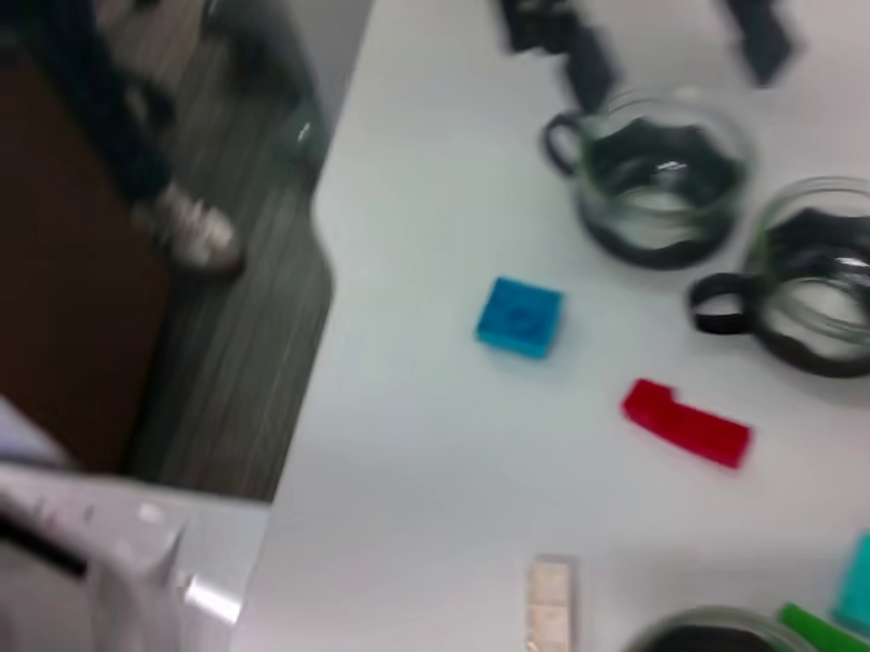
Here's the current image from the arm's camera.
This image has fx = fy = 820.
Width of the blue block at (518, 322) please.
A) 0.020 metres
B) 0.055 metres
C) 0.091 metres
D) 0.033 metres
D) 0.033 metres

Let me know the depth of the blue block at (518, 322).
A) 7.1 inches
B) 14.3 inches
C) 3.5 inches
B) 14.3 inches

